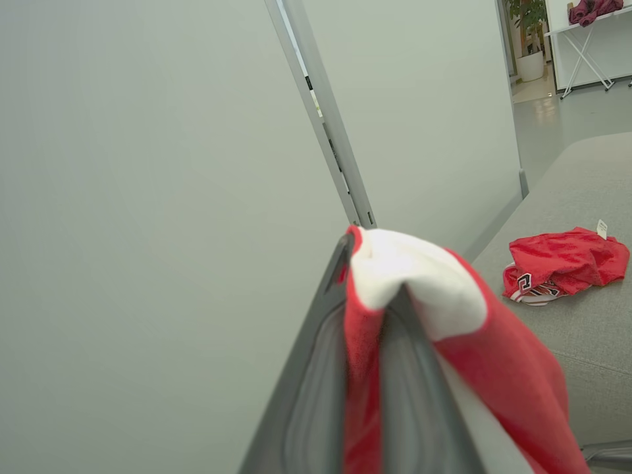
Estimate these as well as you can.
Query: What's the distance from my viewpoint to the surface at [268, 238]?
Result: Approximately 65.6 centimetres.
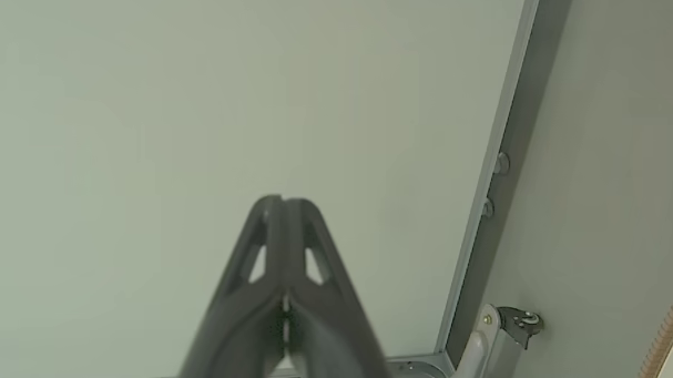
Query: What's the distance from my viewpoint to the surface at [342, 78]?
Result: Approximately 72.9 centimetres.
